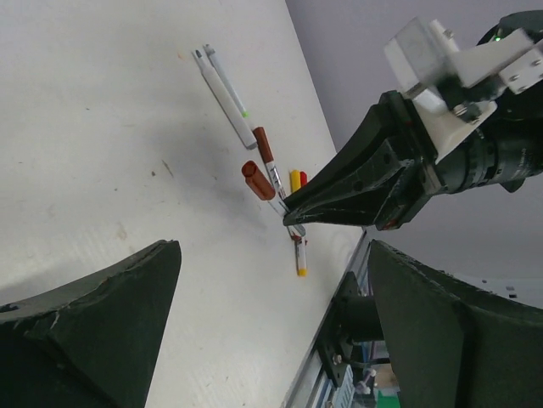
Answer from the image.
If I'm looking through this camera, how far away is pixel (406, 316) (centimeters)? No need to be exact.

10 centimeters

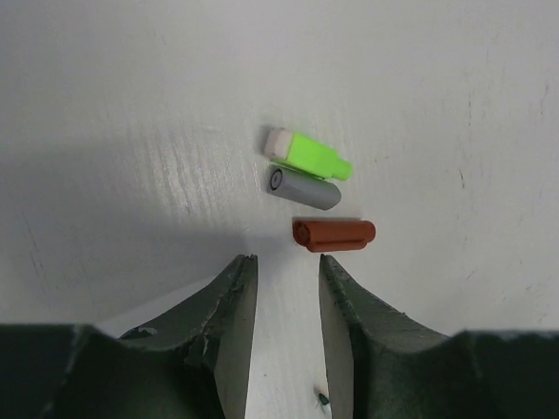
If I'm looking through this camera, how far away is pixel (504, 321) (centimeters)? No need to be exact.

28 centimeters

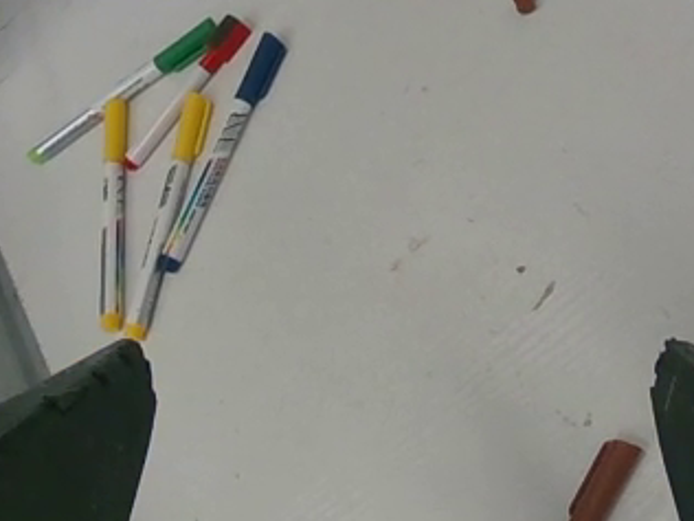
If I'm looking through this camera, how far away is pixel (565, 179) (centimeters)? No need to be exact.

37 centimeters

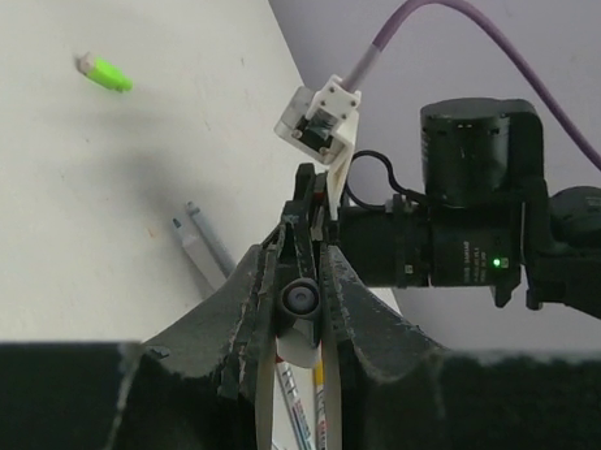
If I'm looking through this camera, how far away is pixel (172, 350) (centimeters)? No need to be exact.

7 centimeters

